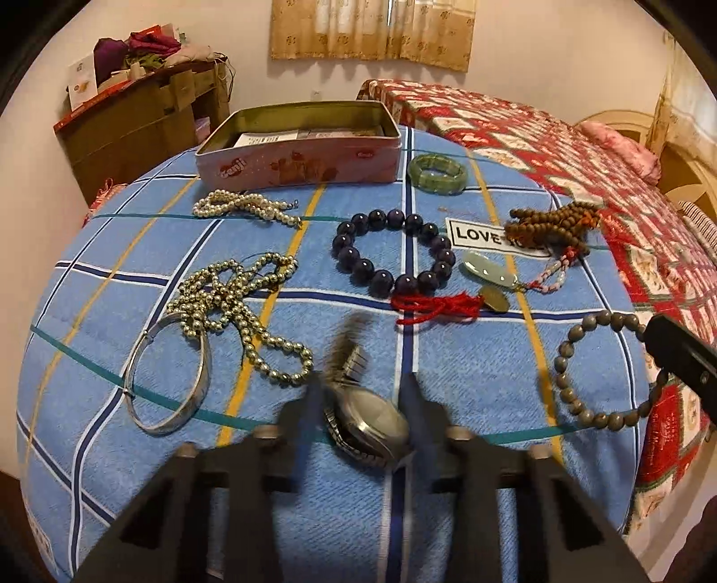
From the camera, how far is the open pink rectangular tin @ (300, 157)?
0.215 metres
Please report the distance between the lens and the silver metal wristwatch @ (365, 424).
0.098 metres
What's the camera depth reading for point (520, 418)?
0.111 metres
